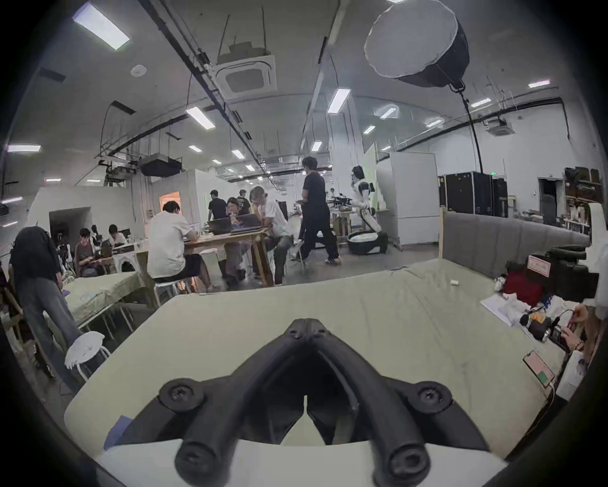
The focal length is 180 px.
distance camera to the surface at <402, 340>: 496 mm
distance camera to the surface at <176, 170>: 5448 mm
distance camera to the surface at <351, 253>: 3190 mm
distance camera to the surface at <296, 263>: 3035 mm
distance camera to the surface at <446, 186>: 3418 mm
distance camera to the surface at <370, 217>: 2971 mm
